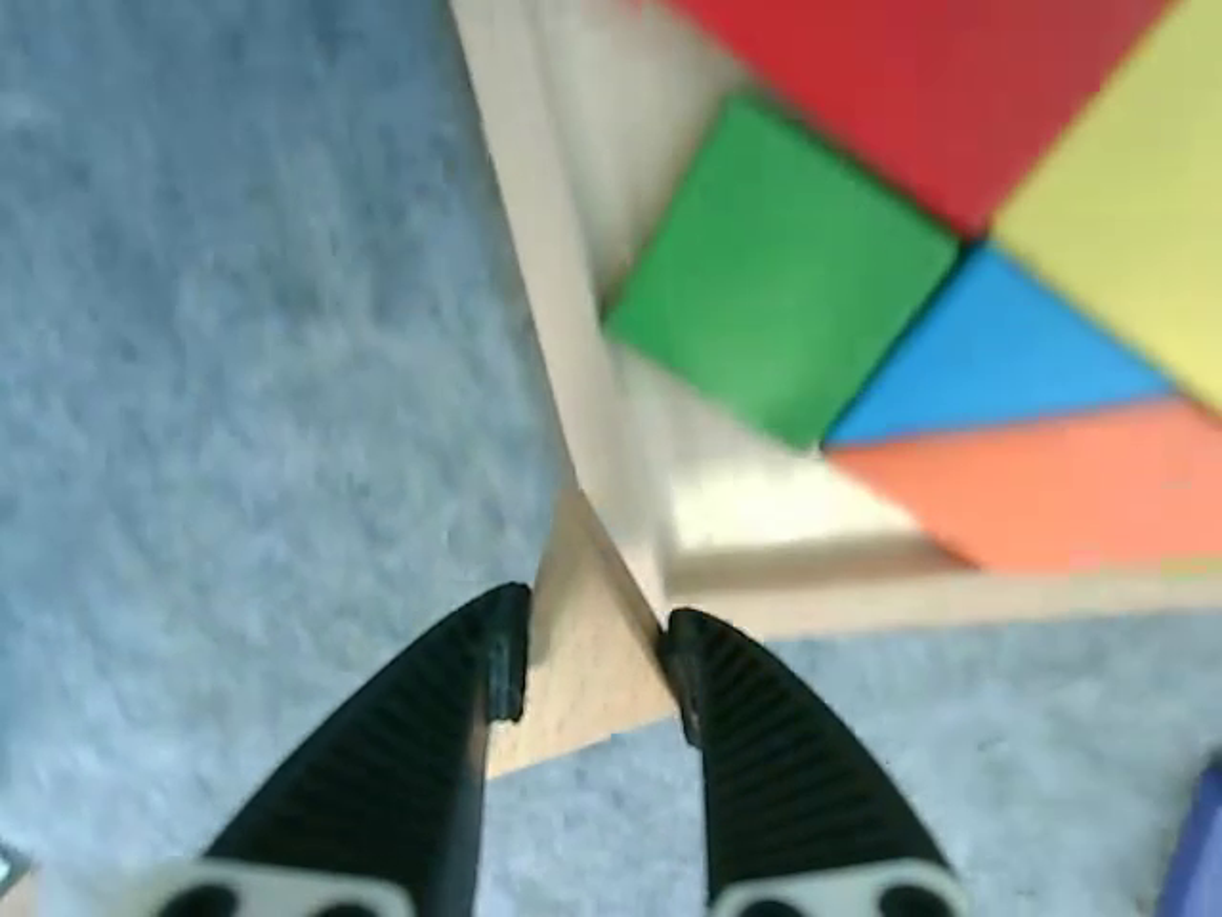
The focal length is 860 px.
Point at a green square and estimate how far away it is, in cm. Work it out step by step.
Pixel: (783, 272)
Opposite edges: (703, 393), (853, 163)
Apparent size = √((853 - 703)² + (393 - 163)²) = 275 px
Real size ≈ 3.7 cm
Depth = focal length × real size / apparent size = 860 × 3.7 / 275 = 11.6 cm
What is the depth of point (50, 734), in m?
0.201
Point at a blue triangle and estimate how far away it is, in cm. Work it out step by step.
Pixel: (999, 352)
Opposite edges: (973, 252), (1000, 422)
Apparent size = √((1000 - 973)² + (422 - 252)²) = 172 px
Real size ≈ 2.5 cm
Depth = focal length × real size / apparent size = 860 × 2.5 / 172 = 12.5 cm
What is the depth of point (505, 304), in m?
0.135
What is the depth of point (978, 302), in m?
0.115
